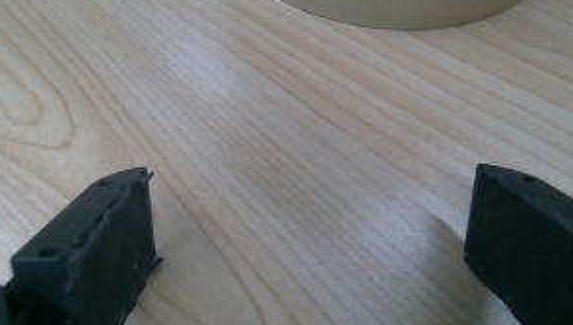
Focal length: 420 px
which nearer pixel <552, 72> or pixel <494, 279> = pixel <494, 279>
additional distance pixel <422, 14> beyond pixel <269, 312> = 4 cm
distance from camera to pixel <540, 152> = 12 cm
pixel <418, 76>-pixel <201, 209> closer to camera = pixel <201, 209>
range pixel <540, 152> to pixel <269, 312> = 9 cm
